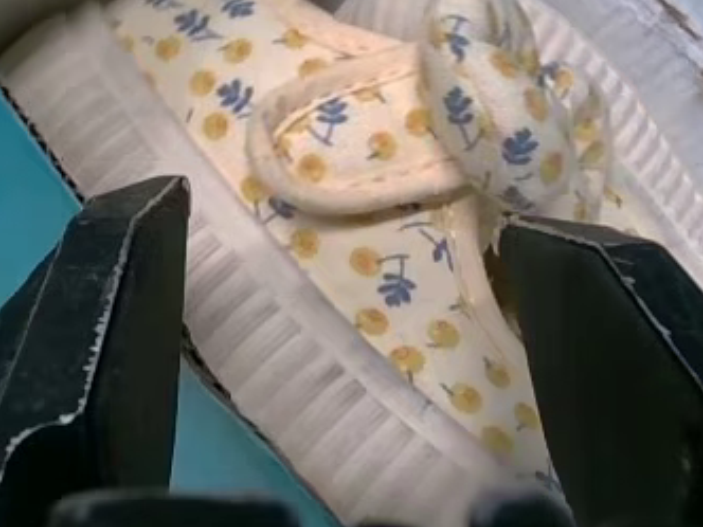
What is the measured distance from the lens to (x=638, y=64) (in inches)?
8.19

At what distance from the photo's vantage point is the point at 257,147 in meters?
0.15

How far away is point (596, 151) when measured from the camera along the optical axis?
0.592 feet

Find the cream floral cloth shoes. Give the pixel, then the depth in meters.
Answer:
(371, 214), 0.151 meters

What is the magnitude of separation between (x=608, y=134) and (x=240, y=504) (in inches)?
5.90

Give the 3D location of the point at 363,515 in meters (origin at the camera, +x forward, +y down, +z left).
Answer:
(0.139, 0.040, -0.002)

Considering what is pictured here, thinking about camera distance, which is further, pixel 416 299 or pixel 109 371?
pixel 416 299

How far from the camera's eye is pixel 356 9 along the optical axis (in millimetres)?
188

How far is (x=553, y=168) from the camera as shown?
0.501 feet

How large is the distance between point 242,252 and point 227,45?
4.5 centimetres

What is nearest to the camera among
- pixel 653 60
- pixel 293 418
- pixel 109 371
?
pixel 109 371

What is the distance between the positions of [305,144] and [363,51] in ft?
0.08

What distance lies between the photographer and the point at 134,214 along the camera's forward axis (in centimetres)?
8.1

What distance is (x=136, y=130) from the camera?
14.9cm

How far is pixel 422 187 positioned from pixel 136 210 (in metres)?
0.07

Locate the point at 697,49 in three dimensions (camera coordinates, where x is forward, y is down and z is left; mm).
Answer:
(207, -53, -85)

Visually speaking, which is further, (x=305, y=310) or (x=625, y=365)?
(x=305, y=310)

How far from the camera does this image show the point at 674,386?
0.07m
